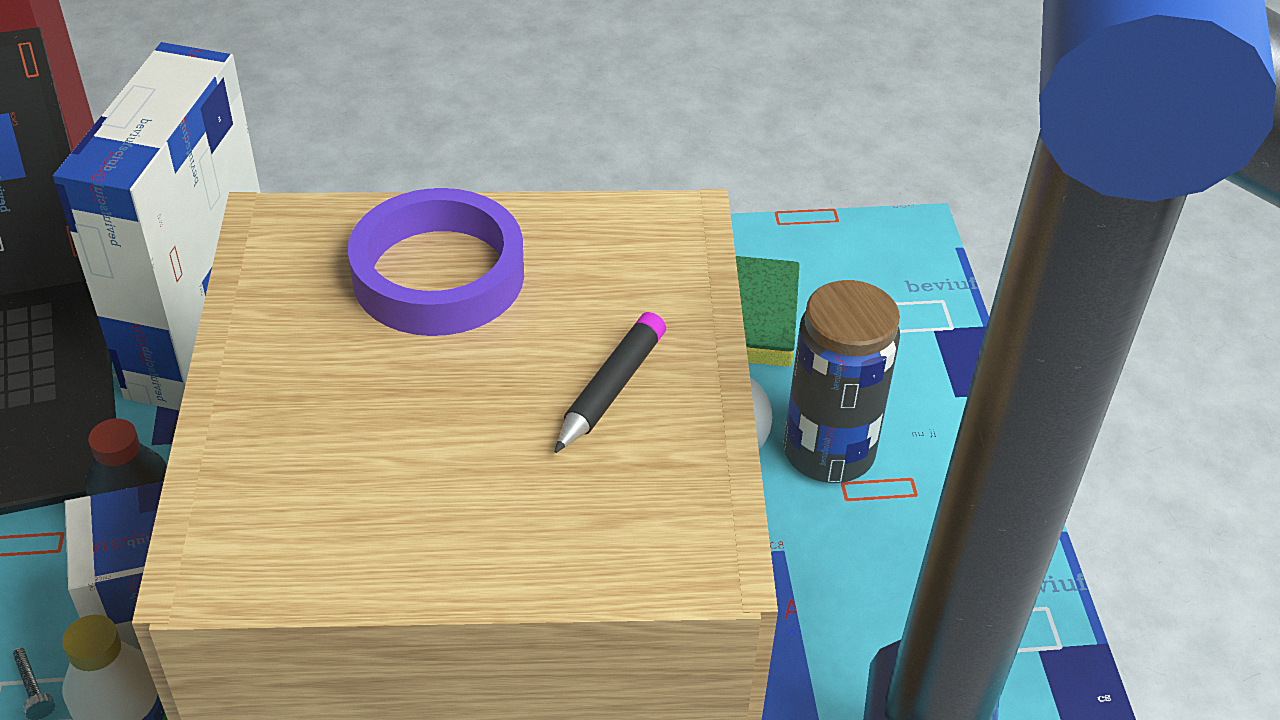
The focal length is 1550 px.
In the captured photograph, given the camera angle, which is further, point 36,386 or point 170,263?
point 36,386

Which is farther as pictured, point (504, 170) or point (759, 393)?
point (504, 170)

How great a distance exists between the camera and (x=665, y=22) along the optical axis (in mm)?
2660

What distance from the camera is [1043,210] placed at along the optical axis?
0.610m

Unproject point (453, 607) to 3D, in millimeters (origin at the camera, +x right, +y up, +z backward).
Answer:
(-87, -116, -727)

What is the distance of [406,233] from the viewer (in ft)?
2.963

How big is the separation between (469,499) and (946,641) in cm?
25.9

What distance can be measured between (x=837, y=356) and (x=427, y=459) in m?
0.387

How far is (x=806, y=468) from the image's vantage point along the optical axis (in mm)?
1172

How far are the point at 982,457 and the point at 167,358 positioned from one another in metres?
0.693

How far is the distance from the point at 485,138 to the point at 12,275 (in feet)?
3.976

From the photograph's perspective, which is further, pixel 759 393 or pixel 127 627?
pixel 759 393

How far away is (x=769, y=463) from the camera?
1194 mm

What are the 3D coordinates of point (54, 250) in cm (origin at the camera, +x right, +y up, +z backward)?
(-48.4, 9.0, -128.1)

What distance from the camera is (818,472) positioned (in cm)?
116.8

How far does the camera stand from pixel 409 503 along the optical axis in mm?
770

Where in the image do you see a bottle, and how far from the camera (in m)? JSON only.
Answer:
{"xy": [107, 675], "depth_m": 0.895}

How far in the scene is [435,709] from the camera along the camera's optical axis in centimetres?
77.3
